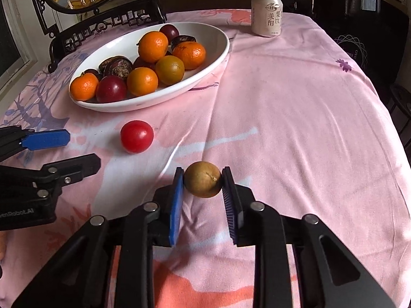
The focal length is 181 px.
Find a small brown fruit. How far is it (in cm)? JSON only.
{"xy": [202, 180], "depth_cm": 10.9}
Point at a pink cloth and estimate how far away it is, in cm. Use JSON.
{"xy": [295, 111], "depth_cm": 17.7}
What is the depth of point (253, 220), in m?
0.072
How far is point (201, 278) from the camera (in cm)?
8.9
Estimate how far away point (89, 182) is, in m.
0.146
